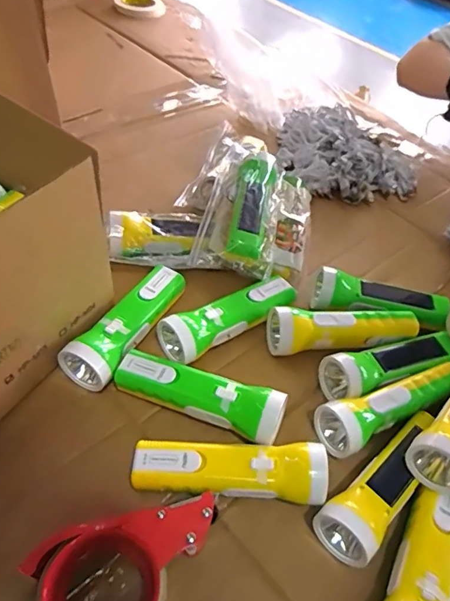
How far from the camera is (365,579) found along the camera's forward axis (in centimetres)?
36.2

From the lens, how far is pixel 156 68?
1002mm

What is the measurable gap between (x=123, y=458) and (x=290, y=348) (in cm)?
20.7

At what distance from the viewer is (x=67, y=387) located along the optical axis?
1.521 ft

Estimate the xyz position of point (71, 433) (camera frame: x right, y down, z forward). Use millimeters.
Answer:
(-152, 132, 440)

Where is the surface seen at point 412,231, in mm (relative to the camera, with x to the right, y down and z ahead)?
(285, -101, 705)

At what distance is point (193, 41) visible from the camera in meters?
1.10

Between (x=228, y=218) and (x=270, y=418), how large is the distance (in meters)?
0.29

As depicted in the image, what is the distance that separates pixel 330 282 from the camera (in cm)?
54.8

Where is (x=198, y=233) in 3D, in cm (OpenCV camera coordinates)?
(-3.3, -8.1, 59.0)

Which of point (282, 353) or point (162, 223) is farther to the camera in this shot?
point (162, 223)

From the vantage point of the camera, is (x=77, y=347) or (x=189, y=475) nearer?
(x=189, y=475)

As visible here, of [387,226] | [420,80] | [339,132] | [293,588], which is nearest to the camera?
[293,588]

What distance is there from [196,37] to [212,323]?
2.872 feet

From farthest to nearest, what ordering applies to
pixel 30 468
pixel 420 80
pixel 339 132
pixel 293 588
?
pixel 420 80 → pixel 339 132 → pixel 30 468 → pixel 293 588

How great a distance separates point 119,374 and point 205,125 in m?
0.52

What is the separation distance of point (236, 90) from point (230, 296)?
465 millimetres

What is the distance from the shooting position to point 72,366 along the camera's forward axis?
0.44 m

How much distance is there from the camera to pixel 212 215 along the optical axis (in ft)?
1.99

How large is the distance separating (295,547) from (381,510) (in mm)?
81

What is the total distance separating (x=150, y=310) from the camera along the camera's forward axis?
498mm

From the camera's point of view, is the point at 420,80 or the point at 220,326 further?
the point at 420,80

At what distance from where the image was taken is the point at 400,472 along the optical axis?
0.40m
